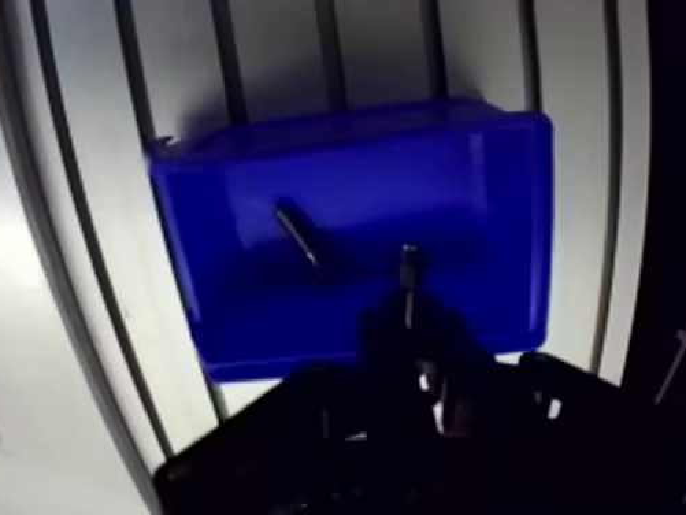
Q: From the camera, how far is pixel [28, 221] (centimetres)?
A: Roughly 25.7 centimetres.
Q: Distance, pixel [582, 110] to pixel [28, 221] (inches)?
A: About 12.2 inches apart.
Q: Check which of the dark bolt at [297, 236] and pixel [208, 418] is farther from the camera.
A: That would be pixel [208, 418].
